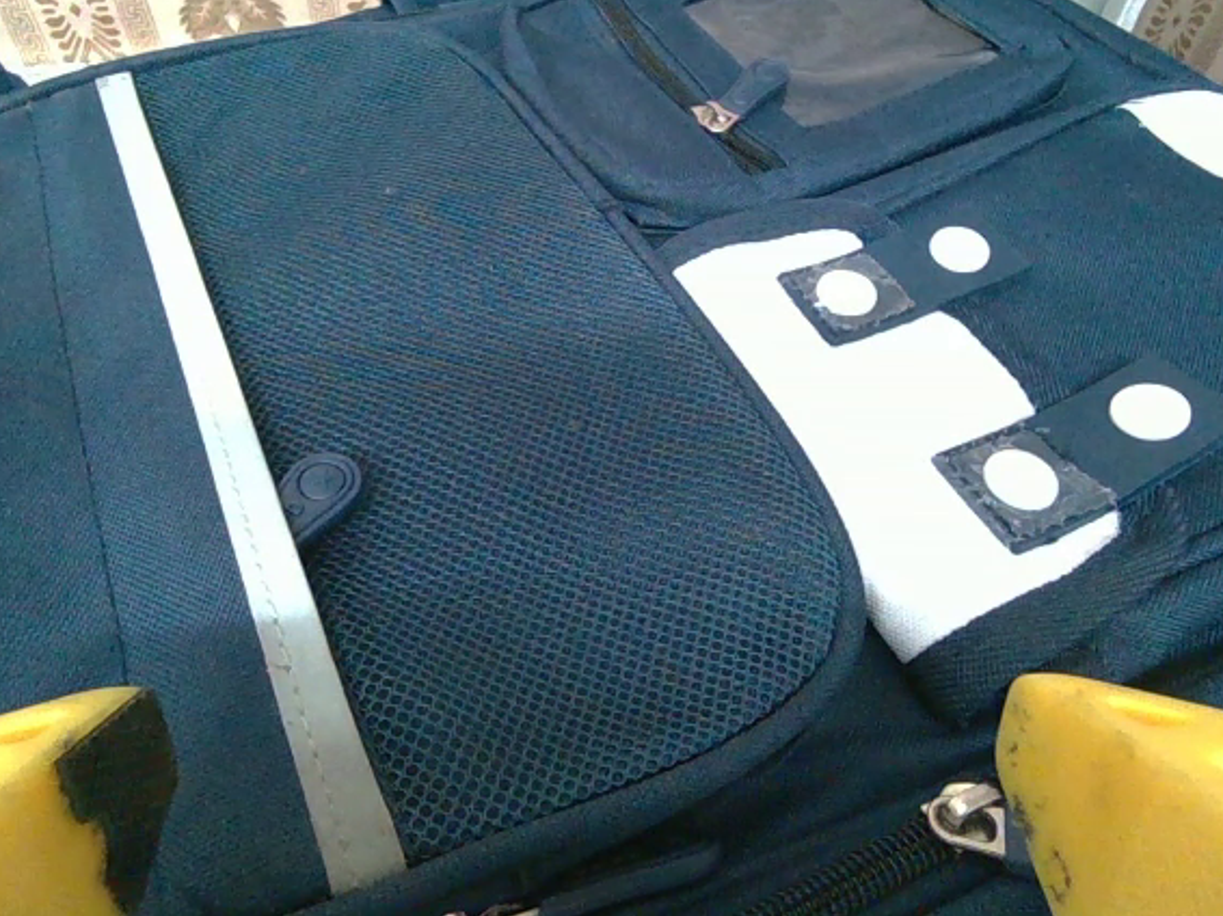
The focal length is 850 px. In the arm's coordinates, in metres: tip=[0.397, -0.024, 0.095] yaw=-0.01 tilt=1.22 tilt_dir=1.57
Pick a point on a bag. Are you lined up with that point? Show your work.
Bag: at (526, 424)
Spot straight below the gripper: (585, 838)
Gap right in the image ~ -0.011 m
Gap up in the image ~ 0.075 m
Image right, in the arm's axes = (cos(yaw), sin(yaw)) = (cos(-0.01), sin(-0.01)) = (1.000, -0.010)
Image up, in the arm's axes = (-sin(yaw), cos(yaw)) = (0.010, 1.000)
Move = gap right * image right + gap up * image up = -0.011 * (1.000, -0.010) + 0.075 * (0.010, 1.000) = (-0.010, 0.075) m
Target = tip + move = (0.397, -0.024) + (-0.010, 0.075) = (0.387, 0.051) m
Length of the move = sqrt((-0.010)**2 + 0.075**2) = 0.076 m
Lined up (within 0.02 m)? 0.076 >= 0.02, so no
